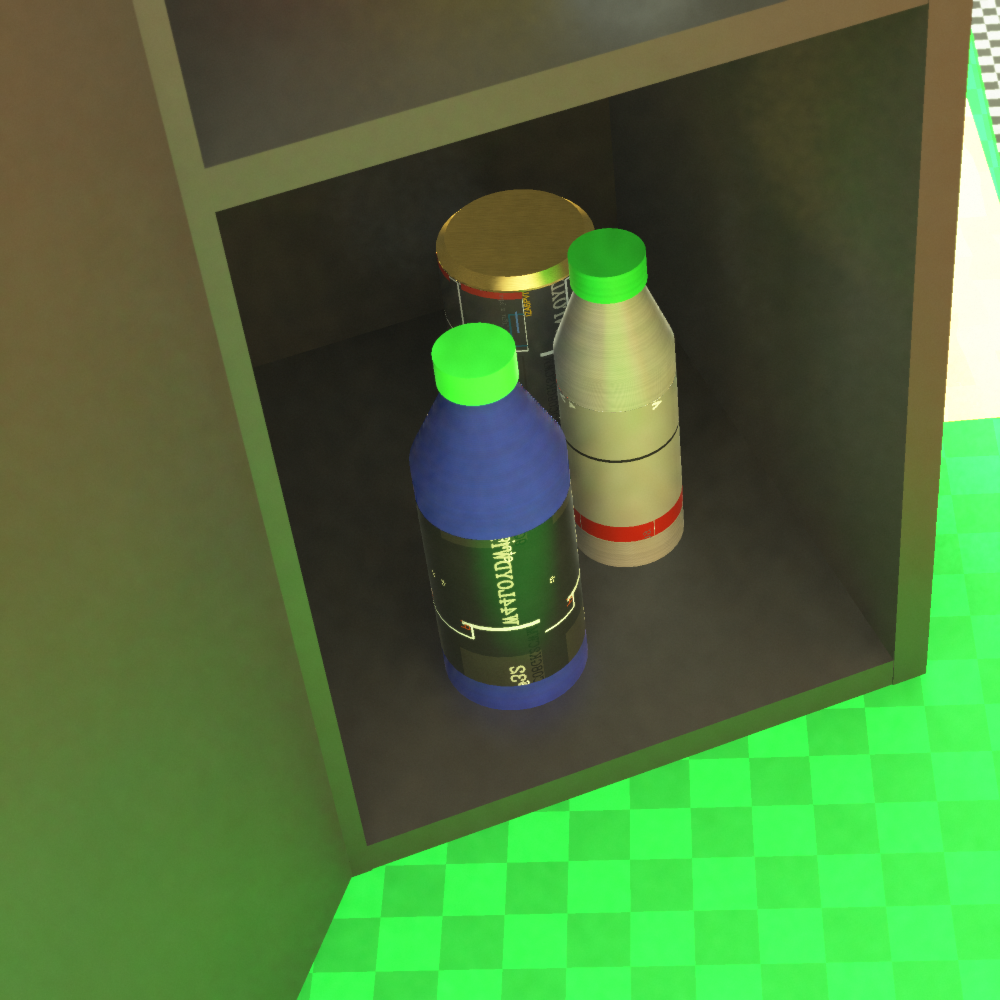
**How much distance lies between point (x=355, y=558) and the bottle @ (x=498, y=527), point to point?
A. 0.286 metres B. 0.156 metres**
B

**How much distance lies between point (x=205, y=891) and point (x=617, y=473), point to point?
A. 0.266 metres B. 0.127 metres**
A

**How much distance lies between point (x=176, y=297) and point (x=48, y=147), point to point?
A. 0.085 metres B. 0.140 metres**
A

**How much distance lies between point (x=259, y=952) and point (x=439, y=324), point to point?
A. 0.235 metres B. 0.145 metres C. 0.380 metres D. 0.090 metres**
C

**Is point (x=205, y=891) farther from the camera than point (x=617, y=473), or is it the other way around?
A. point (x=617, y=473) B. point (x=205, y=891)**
A

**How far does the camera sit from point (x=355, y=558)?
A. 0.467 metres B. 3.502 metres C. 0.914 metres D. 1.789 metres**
C

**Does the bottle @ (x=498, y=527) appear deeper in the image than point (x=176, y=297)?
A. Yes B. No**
A

